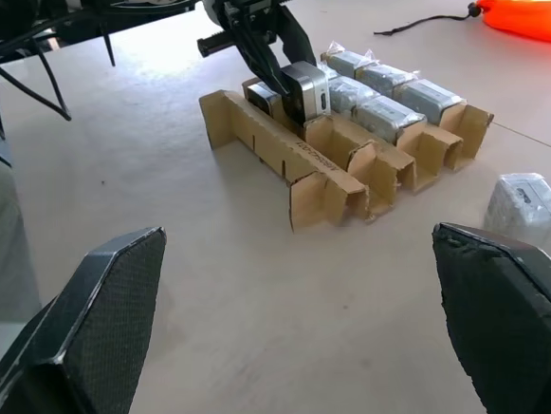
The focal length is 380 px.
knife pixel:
not visible
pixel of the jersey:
no jersey in this image
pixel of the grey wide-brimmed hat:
grey wide-brimmed hat not visible
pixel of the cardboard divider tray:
<290, 159>
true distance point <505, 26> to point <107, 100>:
19.5 inches
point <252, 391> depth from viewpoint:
7.3 inches
